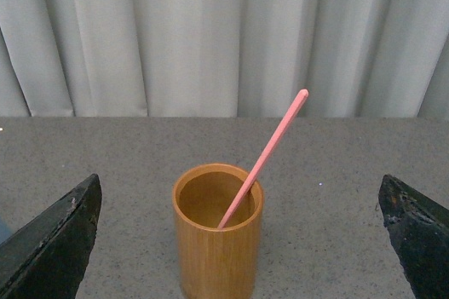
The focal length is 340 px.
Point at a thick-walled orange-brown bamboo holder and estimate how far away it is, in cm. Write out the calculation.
Pixel: (217, 258)
Edges: (176, 235), (259, 235)
Size in the image = 259 - 176 = 83 px
Physical size ≈ 7.2 cm
Depth = focal length * physical size / size in the image = 340 * 7.2 / 83 = 29.5 cm
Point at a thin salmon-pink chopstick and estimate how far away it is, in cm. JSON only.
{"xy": [302, 94], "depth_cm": 28.5}
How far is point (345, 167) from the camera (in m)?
0.514
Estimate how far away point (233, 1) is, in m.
0.534
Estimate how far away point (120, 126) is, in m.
0.606
